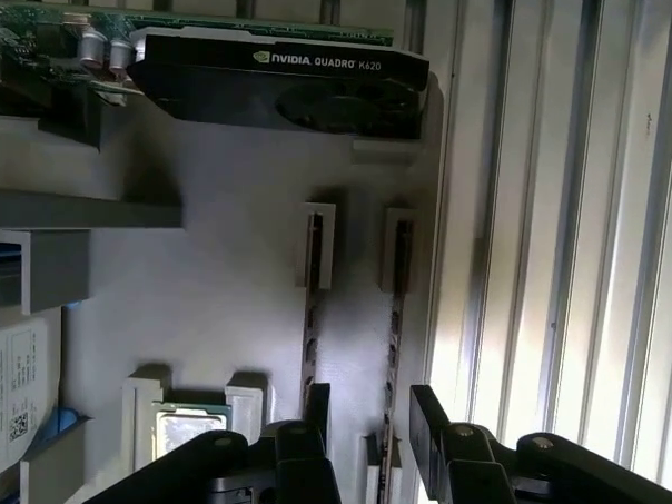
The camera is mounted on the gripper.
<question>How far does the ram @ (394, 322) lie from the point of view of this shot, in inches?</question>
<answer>7.7</answer>
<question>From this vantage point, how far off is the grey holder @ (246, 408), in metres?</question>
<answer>0.198</answer>
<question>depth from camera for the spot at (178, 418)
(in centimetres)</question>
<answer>19.9</answer>
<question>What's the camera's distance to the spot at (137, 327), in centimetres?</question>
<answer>20.7</answer>
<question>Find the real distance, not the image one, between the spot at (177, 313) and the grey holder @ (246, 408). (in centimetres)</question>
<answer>5.5</answer>
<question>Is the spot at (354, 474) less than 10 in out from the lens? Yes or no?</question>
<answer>yes</answer>
